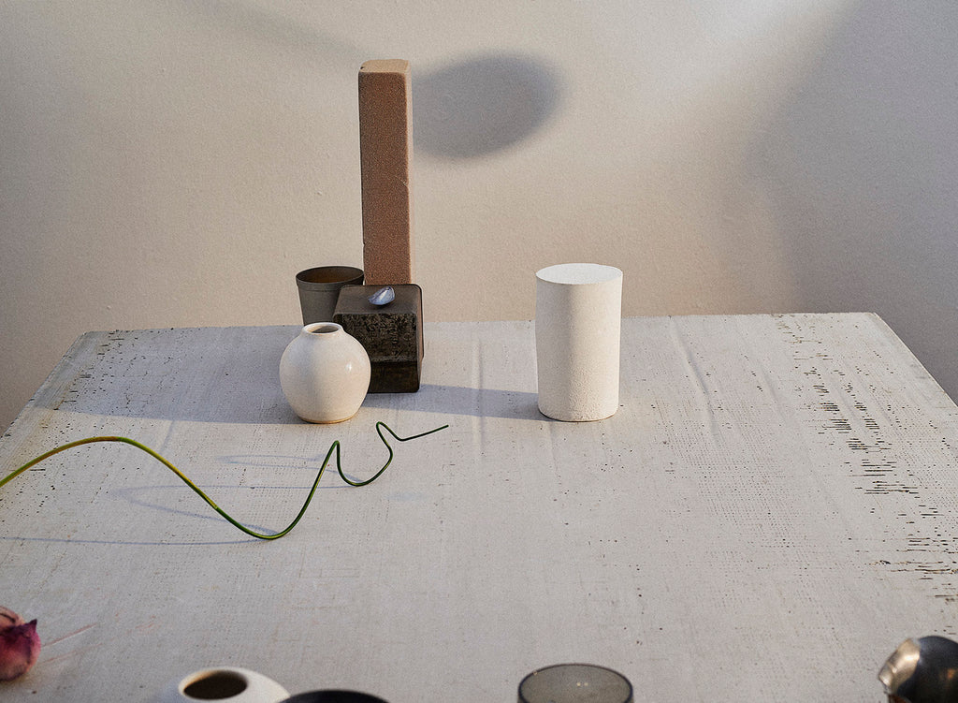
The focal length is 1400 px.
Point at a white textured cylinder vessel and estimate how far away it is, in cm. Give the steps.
Location: (577, 341)
Edge pixels: (577, 264), (577, 421)
Size in the image = 421 − 264 = 157 px
Actual size ≈ 13.6 cm
Distance = focal length × actual size / size in the image = 1400 × 13.6 / 157 = 121.3 cm
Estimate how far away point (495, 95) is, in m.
1.855
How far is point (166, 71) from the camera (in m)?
1.821
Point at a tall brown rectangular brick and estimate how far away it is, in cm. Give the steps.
Location: (386, 169)
Edge pixels: (384, 61), (388, 283)
Size in the image = √((388 − 384)² + (283 − 61)²) = 222 px
Actual size ≈ 21.4 cm
Distance = focal length × actual size / size in the image = 1400 × 21.4 / 222 = 135.0 cm
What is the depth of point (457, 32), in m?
1.824
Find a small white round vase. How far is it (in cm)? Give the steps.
Location: (325, 373)
Edge pixels: (321, 322), (327, 422)
Size in the image = √((327 − 321)² + (422 − 322)²) = 100 px
Actual size ≈ 8.7 cm
Distance = focal length × actual size / size in the image = 1400 × 8.7 / 100 = 121.8 cm
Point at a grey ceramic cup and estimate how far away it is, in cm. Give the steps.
Location: (324, 289)
Edge pixels: (303, 311), (351, 266)
Size in the image = √((351 − 303)² + (311 − 266)²) = 66 px
Actual size ≈ 6.5 cm
Distance = focal length × actual size / size in the image = 1400 × 6.5 / 66 = 137.9 cm
